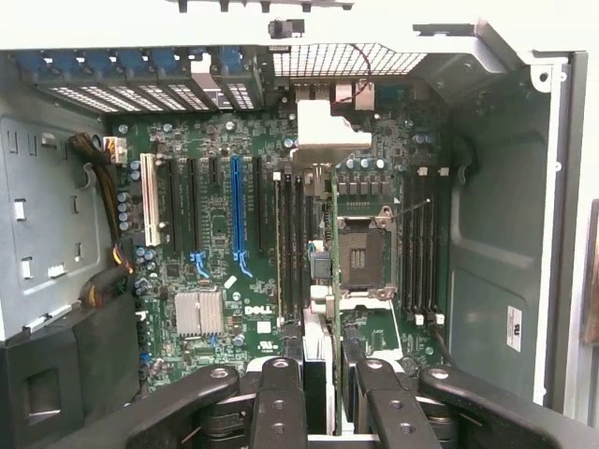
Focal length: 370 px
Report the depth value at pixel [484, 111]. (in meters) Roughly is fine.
0.30 m.
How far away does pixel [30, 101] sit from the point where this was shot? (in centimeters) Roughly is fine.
24 cm.
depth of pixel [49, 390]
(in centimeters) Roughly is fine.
24 cm.
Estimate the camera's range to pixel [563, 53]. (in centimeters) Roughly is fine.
20 cm.
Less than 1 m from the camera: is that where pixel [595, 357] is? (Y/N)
Y.
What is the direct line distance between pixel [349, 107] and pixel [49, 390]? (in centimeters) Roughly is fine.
31 cm.
